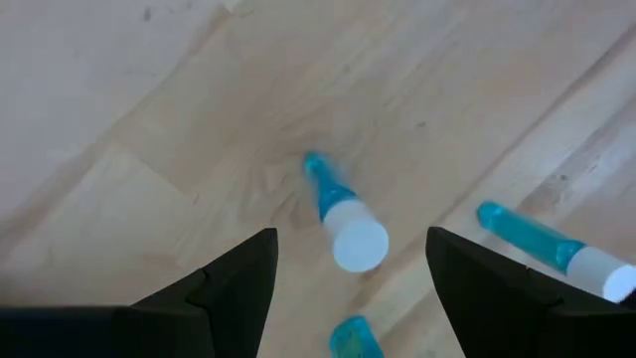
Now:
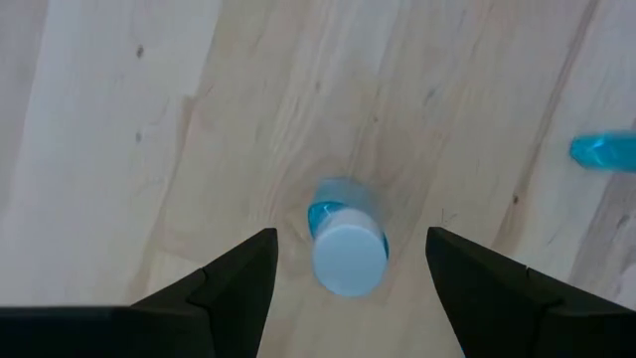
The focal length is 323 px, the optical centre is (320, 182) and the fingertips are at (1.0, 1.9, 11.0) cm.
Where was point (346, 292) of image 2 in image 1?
[353, 269]
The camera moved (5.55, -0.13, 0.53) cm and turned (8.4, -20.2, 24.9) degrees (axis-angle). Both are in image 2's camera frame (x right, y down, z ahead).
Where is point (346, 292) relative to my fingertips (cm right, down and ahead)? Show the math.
In image 1: (353, 269)
Lens distortion: small
With the camera's turn undone = (353, 269) rotated by (-8.4, 20.2, -24.9) degrees = (533, 282)
Shift in x = 533 - 346 = 187 px
Pixels from centre = 533 - 320 = 213 px
Depth = (focal length * move right - pixels from centre * move ahead) / shift = (323 * 5.55 - 213 * 0.53) / 187 = (1792.65 - 112.89) / 187 = 1679.76 / 187 = 9.0 cm
Right of the camera = (x - centre x) * depth / focal length = (346 - 320) * 9.0 / 323 = 0.7 cm
Down from the camera = (y - centre y) * depth / focal length = (292 - 182) * 9.0 / 323 = 3.1 cm
From the fingertips = (right, down, depth) - fingertips = (0.7, 3.1, 9.0) - (1.0, 1.9, 11.0) = (-0.3, 1.2, -2.0) cm
Is that point where the fingertips would close? yes
